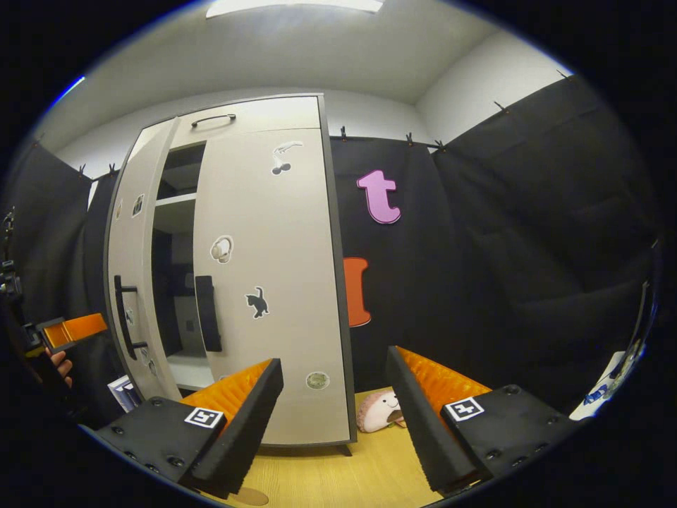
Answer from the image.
<question>Let me know how far beyond the cabinet at column 255, row 112 point column 379, row 318 sits along the viewing direction.
1. 0.501 m 2. 0.247 m 3. 0.122 m</question>
<answer>1. 0.501 m</answer>
<question>How much distance separates the camera from point column 486, row 238?
1. 0.108 m 2. 0.220 m 3. 0.910 m 4. 0.448 m</question>
<answer>3. 0.910 m</answer>
<question>At what distance from the camera does point column 371, row 151 appear?
1. 1.101 m 2. 0.601 m</question>
<answer>1. 1.101 m</answer>
<question>Looking at this photo, is point column 451, row 123 farther from the camera than point column 222, row 195?
1. Yes 2. No</question>
<answer>1. Yes</answer>
<question>How much more distant than point column 460, row 185 is point column 417, row 128?
1. 0.519 m 2. 0.299 m 3. 0.900 m</question>
<answer>3. 0.900 m</answer>
